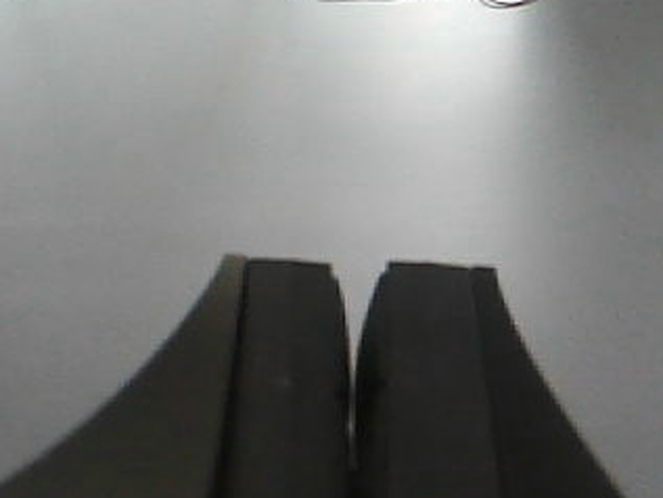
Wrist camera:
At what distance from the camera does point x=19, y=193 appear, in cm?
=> The camera is 194.2 centimeters from point x=19, y=193.
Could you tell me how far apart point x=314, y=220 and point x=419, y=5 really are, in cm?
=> About 96.6 centimeters, straight-line.
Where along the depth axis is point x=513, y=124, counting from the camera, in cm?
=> Approximately 201.1 centimeters.
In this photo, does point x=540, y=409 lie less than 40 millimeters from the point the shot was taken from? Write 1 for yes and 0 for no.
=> 0
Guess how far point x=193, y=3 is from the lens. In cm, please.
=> Maybe 267.3 centimeters.
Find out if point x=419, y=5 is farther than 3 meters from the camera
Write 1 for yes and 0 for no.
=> 0
